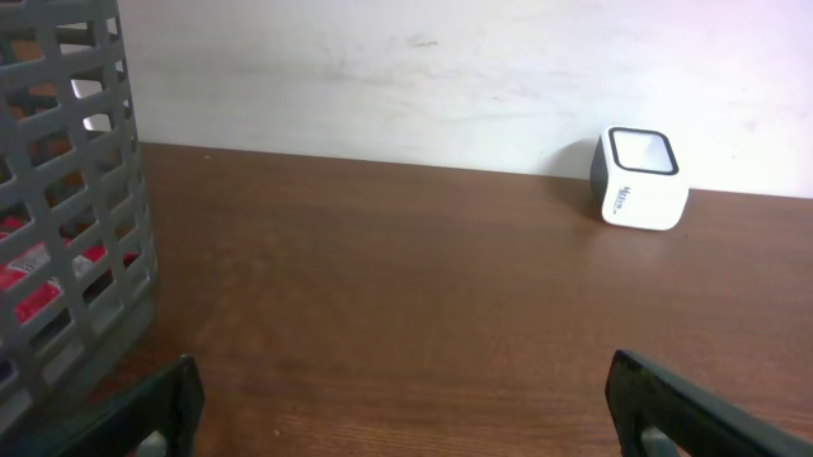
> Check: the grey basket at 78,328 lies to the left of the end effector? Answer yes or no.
yes
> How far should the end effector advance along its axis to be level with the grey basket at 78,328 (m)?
Projected onto the approach axis, the distance from the fingertips to the grey basket at 78,328 comes to 0.106 metres.
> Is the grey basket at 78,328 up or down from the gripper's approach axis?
In the gripper frame, pointing straight at the grey basket at 78,328 requires the gripper to move down.
